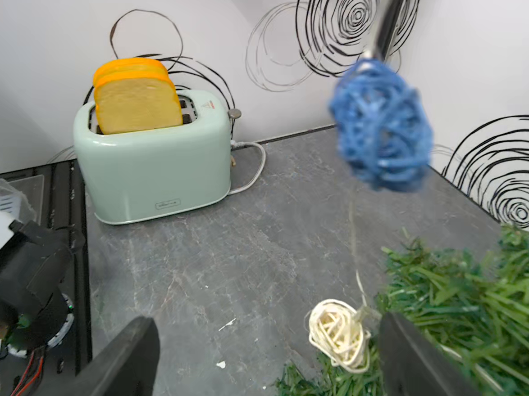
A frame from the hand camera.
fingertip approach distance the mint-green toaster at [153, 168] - 32 cm
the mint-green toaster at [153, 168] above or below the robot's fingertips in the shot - above
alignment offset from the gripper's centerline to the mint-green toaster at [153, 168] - left 17 cm / down 12 cm
